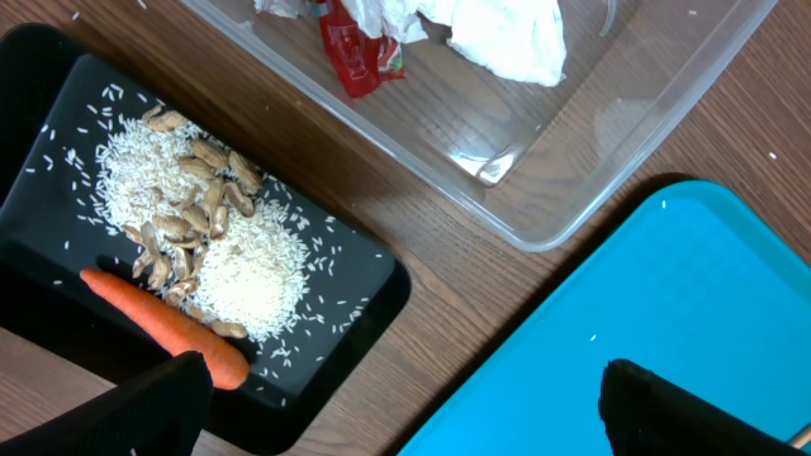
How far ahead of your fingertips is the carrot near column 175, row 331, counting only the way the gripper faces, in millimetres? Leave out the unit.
159
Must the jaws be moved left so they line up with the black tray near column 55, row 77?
Yes
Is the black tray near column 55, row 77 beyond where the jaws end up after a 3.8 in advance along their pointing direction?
Yes
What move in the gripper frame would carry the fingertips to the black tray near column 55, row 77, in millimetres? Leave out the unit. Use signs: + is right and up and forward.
-220, 45, 199
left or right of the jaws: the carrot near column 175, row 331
left
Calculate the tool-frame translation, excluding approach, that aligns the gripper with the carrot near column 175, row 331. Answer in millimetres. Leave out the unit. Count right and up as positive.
-165, -122
